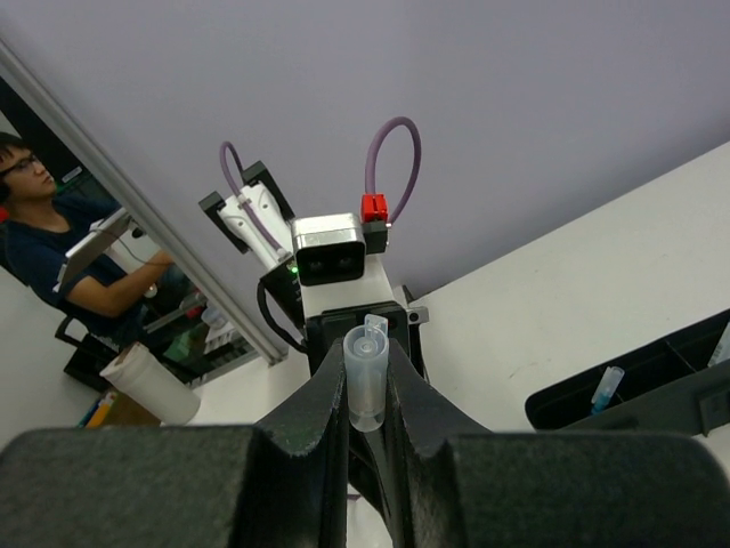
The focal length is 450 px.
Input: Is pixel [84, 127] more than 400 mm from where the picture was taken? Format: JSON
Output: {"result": true}
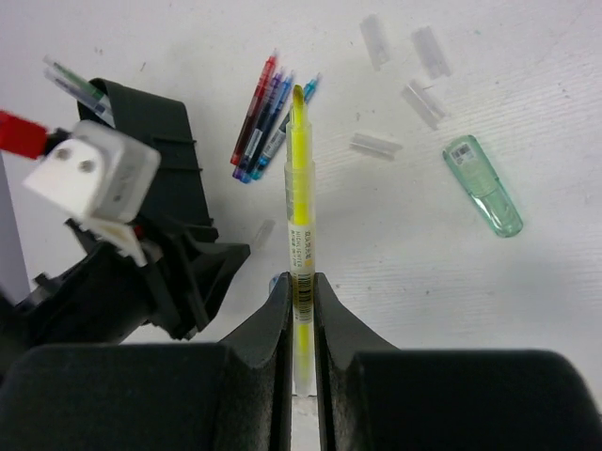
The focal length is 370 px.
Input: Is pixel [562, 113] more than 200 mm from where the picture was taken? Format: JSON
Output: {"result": true}
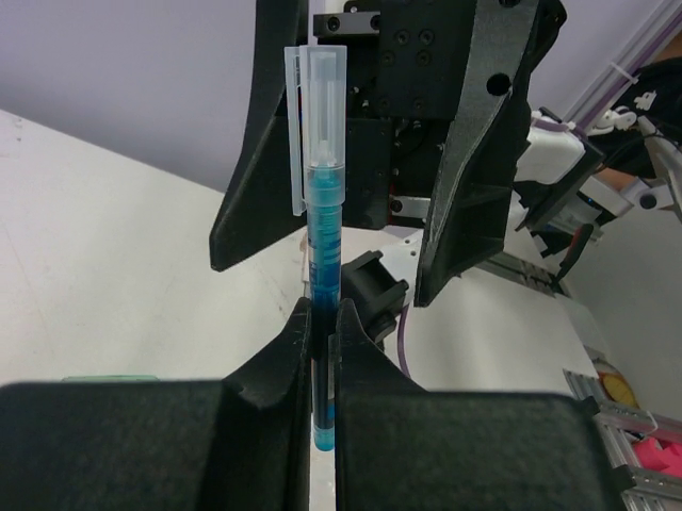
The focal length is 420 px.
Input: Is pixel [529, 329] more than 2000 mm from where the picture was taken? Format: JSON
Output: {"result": false}
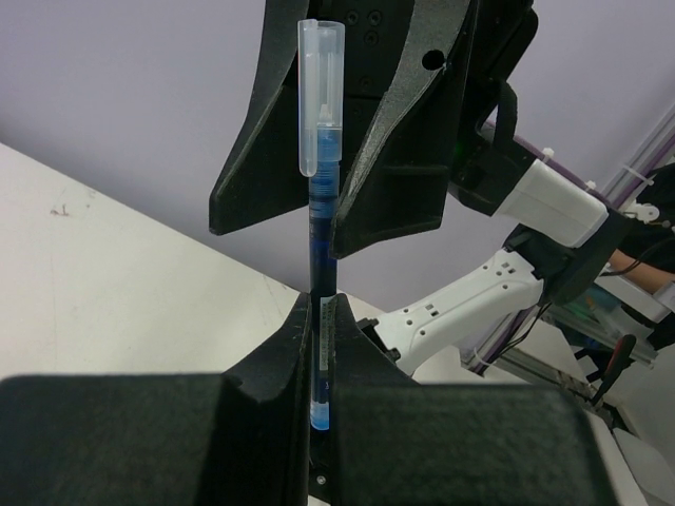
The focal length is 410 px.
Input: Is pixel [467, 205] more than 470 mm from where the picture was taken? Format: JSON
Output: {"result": false}
